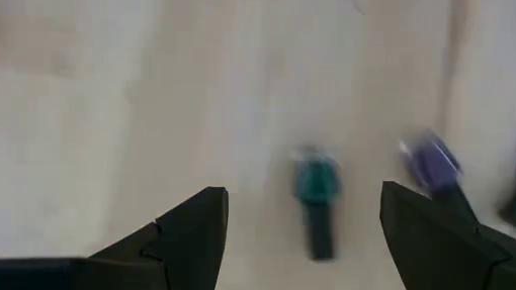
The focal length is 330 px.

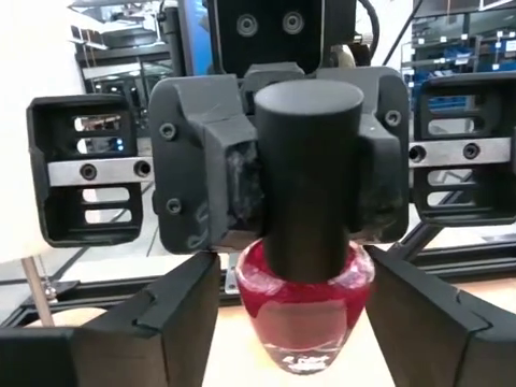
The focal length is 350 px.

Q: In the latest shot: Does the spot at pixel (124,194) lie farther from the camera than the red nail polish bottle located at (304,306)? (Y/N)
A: Y.
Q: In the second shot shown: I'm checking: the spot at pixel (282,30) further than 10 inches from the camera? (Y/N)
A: N.
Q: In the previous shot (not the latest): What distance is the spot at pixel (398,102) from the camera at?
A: Approximately 8.0 inches.
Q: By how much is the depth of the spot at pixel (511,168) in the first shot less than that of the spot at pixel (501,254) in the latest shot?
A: 12.5 inches.
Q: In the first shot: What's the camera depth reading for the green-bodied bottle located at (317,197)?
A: Approximately 7.5 inches.
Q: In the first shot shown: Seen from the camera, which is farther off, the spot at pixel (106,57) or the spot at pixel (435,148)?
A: The spot at pixel (106,57).
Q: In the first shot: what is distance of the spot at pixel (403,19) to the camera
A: Approximately 8.1 inches.
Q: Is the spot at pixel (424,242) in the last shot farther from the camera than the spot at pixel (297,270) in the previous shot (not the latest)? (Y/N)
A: Y.
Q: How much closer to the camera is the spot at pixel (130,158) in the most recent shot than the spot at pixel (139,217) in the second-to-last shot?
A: 3.1 inches.
